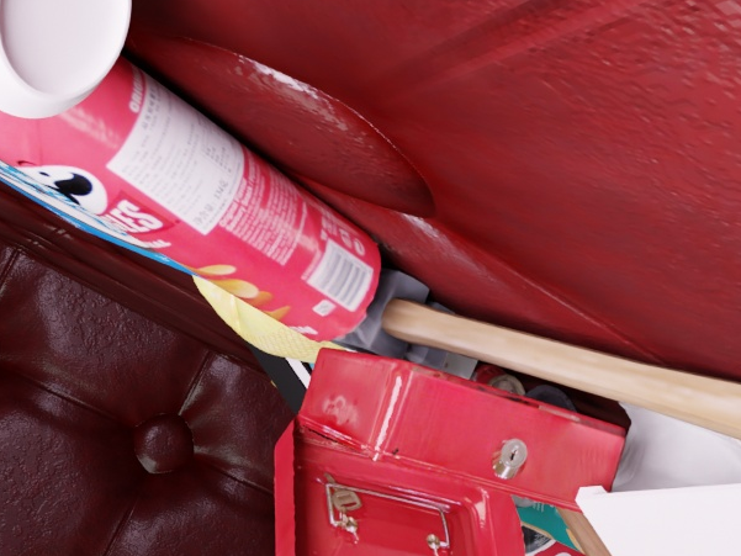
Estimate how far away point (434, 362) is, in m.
0.77
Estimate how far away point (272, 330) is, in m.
0.79
